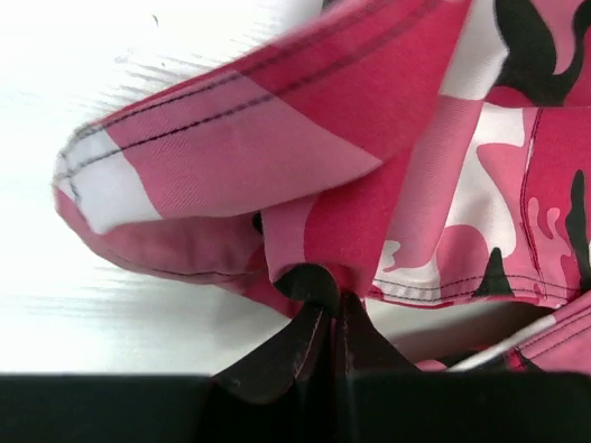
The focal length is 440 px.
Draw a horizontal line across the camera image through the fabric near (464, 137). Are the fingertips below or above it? In the camera image, the fingertips are below the fabric near (464, 137).
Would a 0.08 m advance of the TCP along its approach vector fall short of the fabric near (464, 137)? Nope.
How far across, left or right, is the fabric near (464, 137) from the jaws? Best guess: 0.046 m right.
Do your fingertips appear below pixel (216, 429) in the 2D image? Nope.
